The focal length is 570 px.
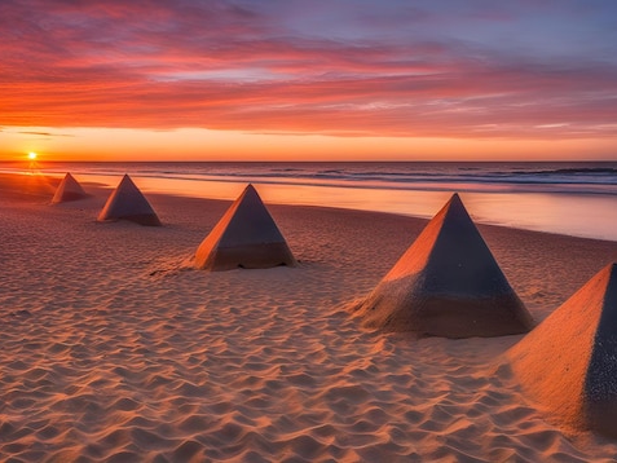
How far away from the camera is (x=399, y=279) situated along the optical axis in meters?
6.89

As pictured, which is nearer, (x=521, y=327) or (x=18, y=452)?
(x=18, y=452)

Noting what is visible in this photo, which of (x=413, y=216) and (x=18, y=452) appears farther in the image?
(x=413, y=216)

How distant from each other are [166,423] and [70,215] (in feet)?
52.7

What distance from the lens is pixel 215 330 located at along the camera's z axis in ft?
21.9

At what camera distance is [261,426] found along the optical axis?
13.8 ft

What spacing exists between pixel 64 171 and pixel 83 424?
72697mm

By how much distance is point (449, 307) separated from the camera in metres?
6.46

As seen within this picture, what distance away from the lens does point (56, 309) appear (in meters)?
7.42

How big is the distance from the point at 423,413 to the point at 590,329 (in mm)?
1453

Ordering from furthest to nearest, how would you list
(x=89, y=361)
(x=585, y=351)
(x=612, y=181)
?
(x=612, y=181)
(x=89, y=361)
(x=585, y=351)

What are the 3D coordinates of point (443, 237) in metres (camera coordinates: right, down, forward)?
(1.57, 0.07, 6.75)

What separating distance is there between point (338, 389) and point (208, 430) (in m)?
1.25

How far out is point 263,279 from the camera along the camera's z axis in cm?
937

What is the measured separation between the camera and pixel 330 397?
15.7ft

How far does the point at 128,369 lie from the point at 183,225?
11728 mm

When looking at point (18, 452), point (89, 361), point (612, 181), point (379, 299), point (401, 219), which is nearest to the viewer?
point (18, 452)

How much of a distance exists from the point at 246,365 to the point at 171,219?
44.8 ft

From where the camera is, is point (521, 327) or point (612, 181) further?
point (612, 181)

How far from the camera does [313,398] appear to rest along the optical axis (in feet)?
15.6

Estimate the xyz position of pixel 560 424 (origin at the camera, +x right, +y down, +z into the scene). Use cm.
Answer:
(186, 143, 428)

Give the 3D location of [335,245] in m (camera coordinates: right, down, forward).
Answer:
(0.65, 0.33, 13.81)

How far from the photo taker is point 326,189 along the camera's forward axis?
1549 inches
